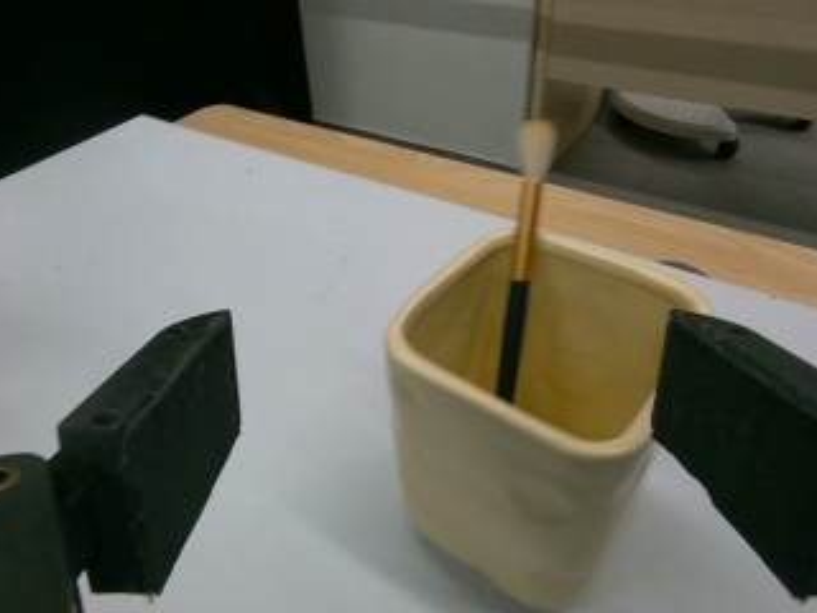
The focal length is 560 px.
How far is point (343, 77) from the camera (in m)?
1.623
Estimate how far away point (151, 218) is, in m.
0.434
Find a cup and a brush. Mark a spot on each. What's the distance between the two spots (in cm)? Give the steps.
Cup: pixel (534, 461), depth ≈ 14.3 cm
Brush: pixel (519, 300), depth ≈ 19.8 cm
Offset in the image plane ≈ 4.3 cm
Depth offset = 19.8 − 14.3 = 5.5 cm
Straight-line distance = √(offset in the image plane² + depth offset²) = √(4.3² + 5.5²) = 7.0 cm
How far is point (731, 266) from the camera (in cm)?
37.5
